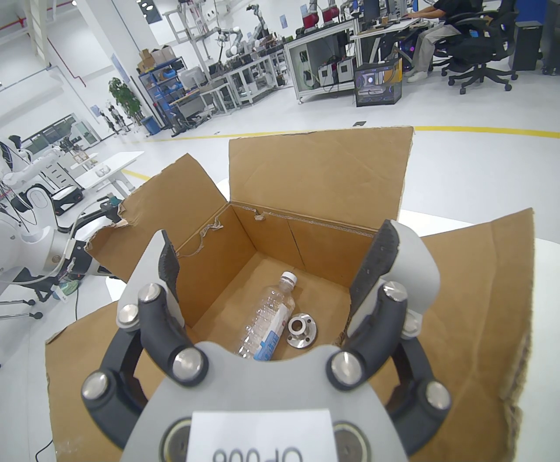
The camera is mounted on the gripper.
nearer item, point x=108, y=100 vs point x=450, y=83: point x=450, y=83
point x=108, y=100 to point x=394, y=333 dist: 8.46m
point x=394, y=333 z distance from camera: 0.07m
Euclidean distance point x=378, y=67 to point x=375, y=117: 0.61m
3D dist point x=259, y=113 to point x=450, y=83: 2.90m
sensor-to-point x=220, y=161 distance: 2.77m
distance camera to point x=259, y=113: 3.93m
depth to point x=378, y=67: 2.23m
